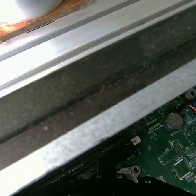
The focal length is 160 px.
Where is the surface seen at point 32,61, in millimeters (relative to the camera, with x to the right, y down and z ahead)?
(-90, -50, 219)

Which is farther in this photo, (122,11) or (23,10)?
(122,11)

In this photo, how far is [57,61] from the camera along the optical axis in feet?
0.731

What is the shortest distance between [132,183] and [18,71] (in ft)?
0.640

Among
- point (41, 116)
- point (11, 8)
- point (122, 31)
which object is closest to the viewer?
point (41, 116)

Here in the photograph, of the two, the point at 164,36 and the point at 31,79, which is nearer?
the point at 164,36

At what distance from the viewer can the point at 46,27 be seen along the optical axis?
9.16 inches

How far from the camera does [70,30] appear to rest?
0.236 meters

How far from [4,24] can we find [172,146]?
0.268 meters

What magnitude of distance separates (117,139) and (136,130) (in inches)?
1.03

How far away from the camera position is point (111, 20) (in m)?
0.246

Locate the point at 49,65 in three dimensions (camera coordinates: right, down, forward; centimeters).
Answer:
(-6.6, -4.4, 22.1)

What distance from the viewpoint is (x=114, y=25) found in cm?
24.4

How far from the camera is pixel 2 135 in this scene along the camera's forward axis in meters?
0.032

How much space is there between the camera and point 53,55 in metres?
0.224

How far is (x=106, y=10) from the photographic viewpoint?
249 millimetres

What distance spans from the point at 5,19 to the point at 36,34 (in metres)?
0.042
